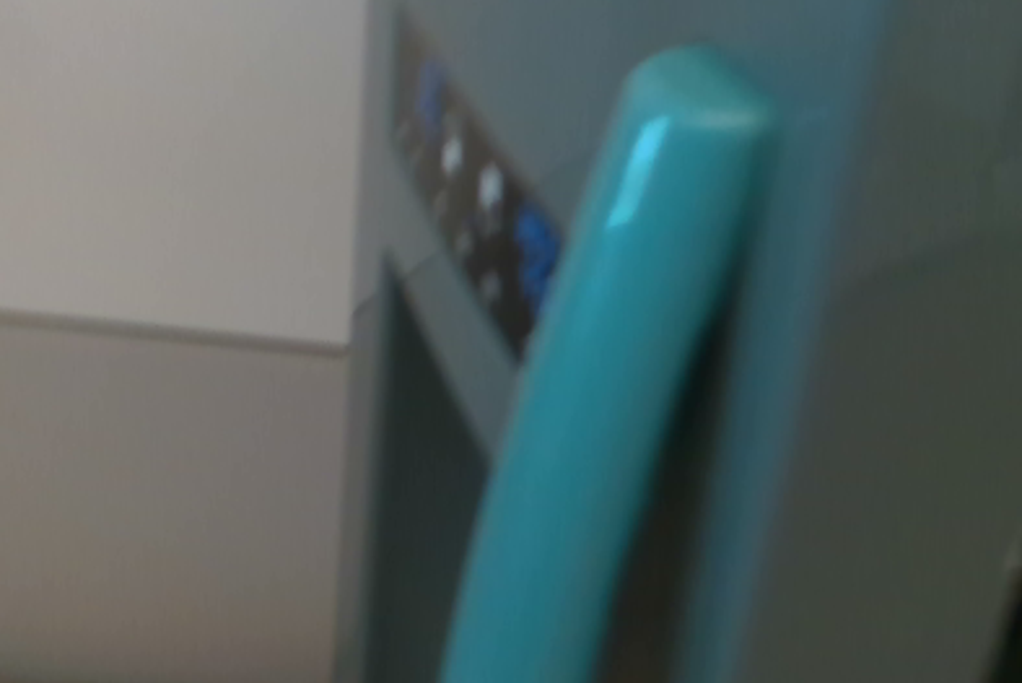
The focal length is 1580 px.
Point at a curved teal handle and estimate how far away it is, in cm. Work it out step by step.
Location: (639, 281)
Endpoints: (507, 431), (647, 478)
Span in the image = sqrt((647 - 507)**2 + (478 - 431)**2) = 148 px
True span ~ 1.8 cm
Distance = focal length * true span / span in the image = 1580 * 1.8 / 148 = 19.2 cm
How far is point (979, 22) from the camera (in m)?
0.154
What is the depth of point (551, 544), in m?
0.195
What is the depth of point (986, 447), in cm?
18.8
